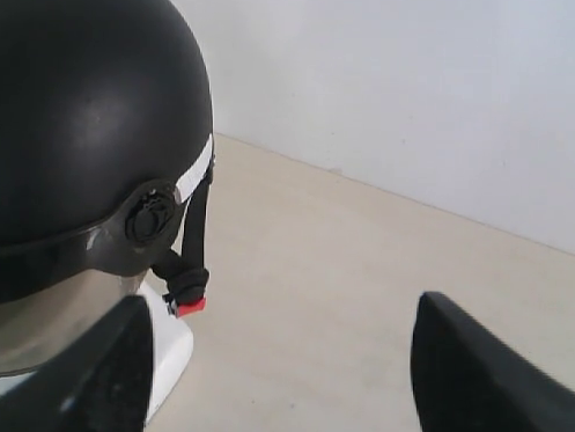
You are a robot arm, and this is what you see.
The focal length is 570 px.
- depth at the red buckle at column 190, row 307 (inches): 18.0
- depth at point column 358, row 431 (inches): 21.8
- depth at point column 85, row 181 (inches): 11.6
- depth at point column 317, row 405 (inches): 22.5
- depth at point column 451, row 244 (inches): 29.4
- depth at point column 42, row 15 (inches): 11.7
